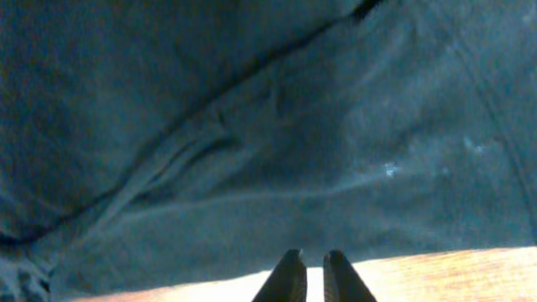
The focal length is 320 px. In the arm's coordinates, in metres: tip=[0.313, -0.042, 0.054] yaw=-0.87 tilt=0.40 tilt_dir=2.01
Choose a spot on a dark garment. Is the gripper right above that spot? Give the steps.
Dark garment: at (253, 114)
Going straight down, the gripper lands at: (363, 183)
Error right in the image ≈ -0.056 m
Error up in the image ≈ 0.029 m
Image right, in the arm's axes = (cos(yaw), sin(yaw)) = (cos(-0.87), sin(-0.87)) = (0.645, -0.764)
Image up, in the arm's axes = (-sin(yaw), cos(yaw)) = (0.764, 0.645)
Move = error right × image right + error up × image up = -0.056 × (0.645, -0.764) + 0.029 × (0.764, 0.645) = (-0.014, 0.061) m
New position = tip + move = (0.313, -0.042) + (-0.014, 0.061) = (0.299, 0.019) m
Length of the move = √((-0.014)² + 0.061²) = 0.063 m
Lined up (within 0.02 m)? 0.063 ≥ 0.02, so no
